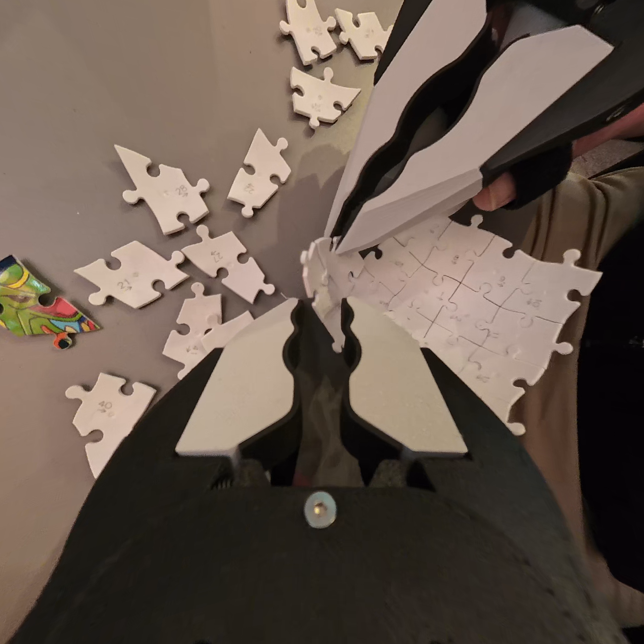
Q: The grey tabletop seen at column 69, row 104: how much farther than the surface at column 248, row 456, in inches? No need to be exact. Leave out the unit.
A: 2
Q: I'm trying to figure out how much farther back the surface at column 139, row 366 is than the surface at column 606, row 105. Any idea, in inches? No need to be exact. Leave out the unit.
A: 2
Q: Compute the depth of the surface at column 124, row 181 in camera coordinates. Measure in inches. No need to be exact. Leave out the unit.
A: 5
Q: Pick the nearer of the surface at column 10, row 525 and the surface at column 422, row 459.
A: surface at column 422, row 459
Q: I want to know how far the surface at column 307, row 350 is from the camera. Measure in inches. No need to be exact. Leave out the unit.
A: 6
Q: Using depth, how far is the surface at column 10, row 525 from the grey tabletop seen at column 69, row 104, in inches? No need to be exact. Leave out the unit.
A: 7
